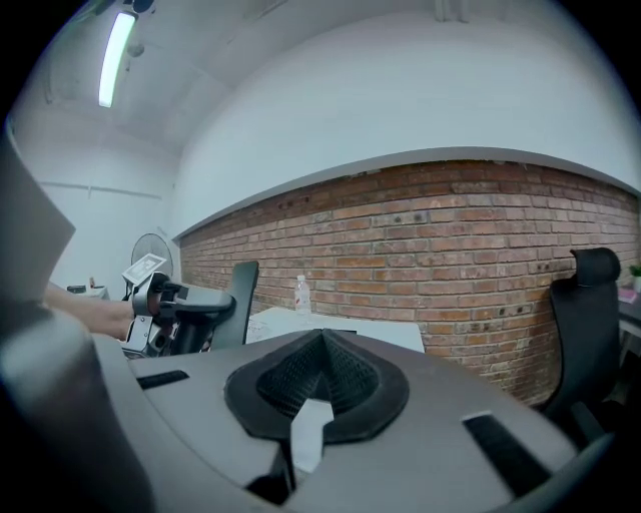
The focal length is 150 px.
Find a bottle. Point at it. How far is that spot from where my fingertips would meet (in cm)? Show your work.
Where the fingertips would meet: pixel (311, 326), depth ≈ 10.7 cm
Bottle: pixel (301, 295), depth ≈ 63.9 cm
Forward = object depth − fingertip depth = 63.9 − 10.7 = 53.2 cm
Right of the fingertips ≈ -7.5 cm
Down from the fingertips ≈ 11.7 cm
Total distance = √(forward² + right² + down²) = √(53.2² + (-7.5)² + 11.7²) = 55.0 cm
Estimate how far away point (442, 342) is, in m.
0.507
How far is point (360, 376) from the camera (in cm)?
6.6
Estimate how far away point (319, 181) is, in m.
0.774
